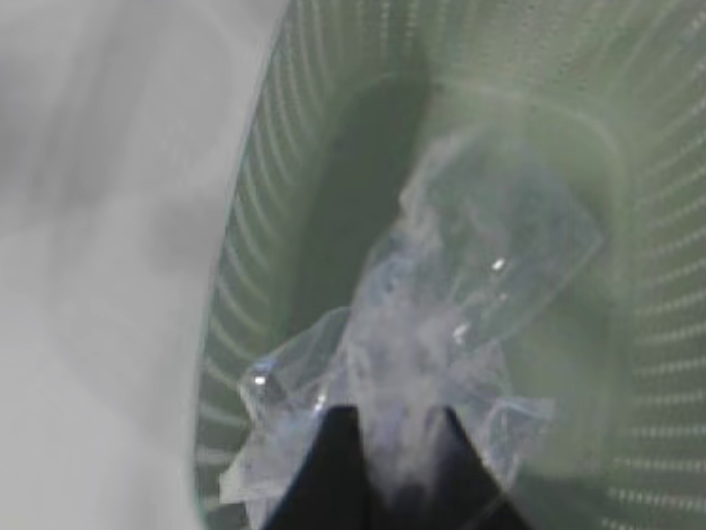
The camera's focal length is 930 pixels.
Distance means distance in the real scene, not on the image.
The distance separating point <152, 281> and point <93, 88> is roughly 78 mm.
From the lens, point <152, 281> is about 330 mm away.
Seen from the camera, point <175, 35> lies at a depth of 356 mm.
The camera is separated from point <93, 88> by 348 mm.
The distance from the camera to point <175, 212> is 337 mm.
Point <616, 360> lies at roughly 326 mm from the camera.
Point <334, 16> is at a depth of 301 mm.
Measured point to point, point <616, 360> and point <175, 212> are 166 mm apart.
